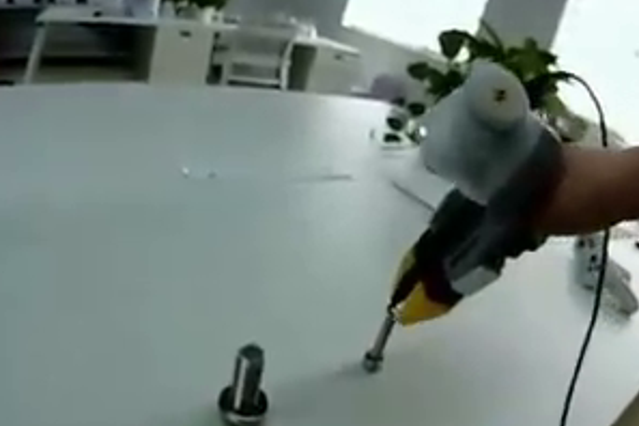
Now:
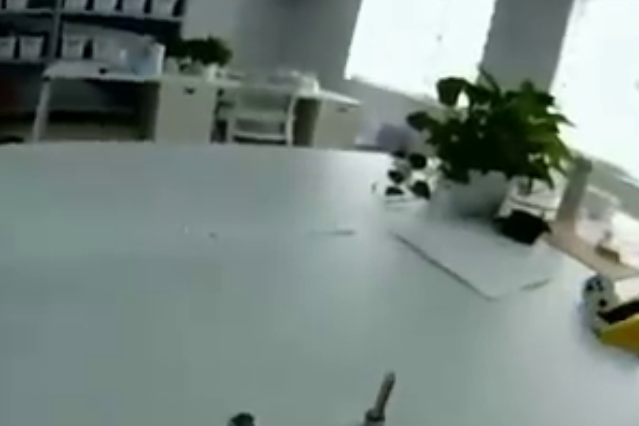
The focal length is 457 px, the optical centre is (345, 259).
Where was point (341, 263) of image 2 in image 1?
[339, 207]
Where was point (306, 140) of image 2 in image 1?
[301, 85]
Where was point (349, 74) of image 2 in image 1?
[347, 22]
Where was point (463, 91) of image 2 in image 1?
[465, 44]
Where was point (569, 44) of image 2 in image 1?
[572, 6]
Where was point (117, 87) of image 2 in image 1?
[111, 30]
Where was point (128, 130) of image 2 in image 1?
[121, 72]
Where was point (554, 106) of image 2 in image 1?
[555, 65]
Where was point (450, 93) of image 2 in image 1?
[452, 45]
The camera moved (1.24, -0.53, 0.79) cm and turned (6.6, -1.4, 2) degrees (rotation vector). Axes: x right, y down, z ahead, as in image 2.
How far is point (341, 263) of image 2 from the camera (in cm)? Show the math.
In image 1: (339, 207)
Lens distortion: small
Corrected for the turn = (339, 207) rotated by (-6.6, 1.4, -2) degrees = (349, 260)
Parallax in x = 349 - 341 = 8 px, too small to triangulate
Estimated depth ≈ 67.5 cm
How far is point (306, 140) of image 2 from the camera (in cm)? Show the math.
In image 1: (301, 85)
Lens distortion: too large to triangulate
Estimated depth ≈ 338.7 cm
